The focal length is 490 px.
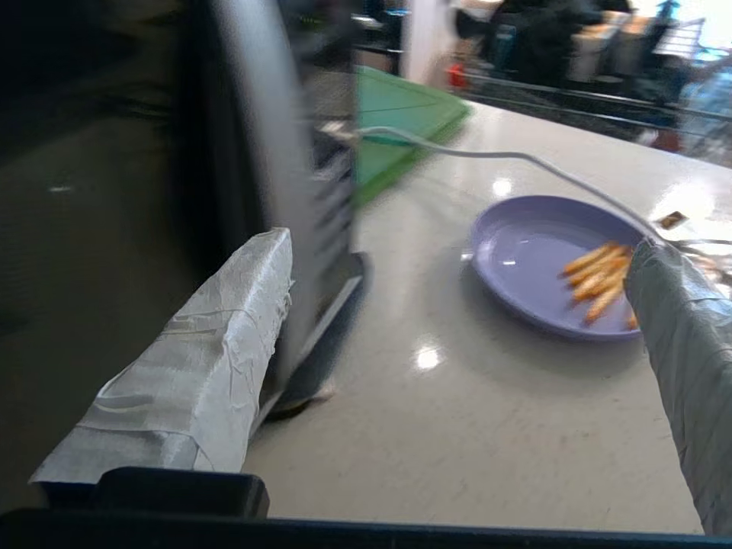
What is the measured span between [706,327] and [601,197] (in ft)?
1.698

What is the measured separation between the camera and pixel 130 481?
6.7 centimetres

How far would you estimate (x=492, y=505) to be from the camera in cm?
31.0

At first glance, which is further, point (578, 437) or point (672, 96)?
point (672, 96)

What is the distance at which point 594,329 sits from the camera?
0.417 meters

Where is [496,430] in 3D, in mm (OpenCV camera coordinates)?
(96, 114, 352)

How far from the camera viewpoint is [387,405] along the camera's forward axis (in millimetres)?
368

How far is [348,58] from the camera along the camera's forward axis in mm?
269

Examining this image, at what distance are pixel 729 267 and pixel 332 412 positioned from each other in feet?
1.435

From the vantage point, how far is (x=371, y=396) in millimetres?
374

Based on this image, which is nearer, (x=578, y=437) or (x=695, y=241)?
(x=578, y=437)

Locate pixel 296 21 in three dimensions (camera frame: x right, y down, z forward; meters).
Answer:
(-0.029, -0.109, 0.215)

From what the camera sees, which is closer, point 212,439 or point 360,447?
point 212,439

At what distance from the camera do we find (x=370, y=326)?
430mm

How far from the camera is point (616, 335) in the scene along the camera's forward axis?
39.0 cm

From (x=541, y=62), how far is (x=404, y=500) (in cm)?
109.4

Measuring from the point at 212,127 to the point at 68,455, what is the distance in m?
0.153

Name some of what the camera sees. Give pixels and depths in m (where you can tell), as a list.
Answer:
- green board (397, 114): 0.665 m
- white cable (502, 156)
- lavender plate (526, 258): 0.490 m
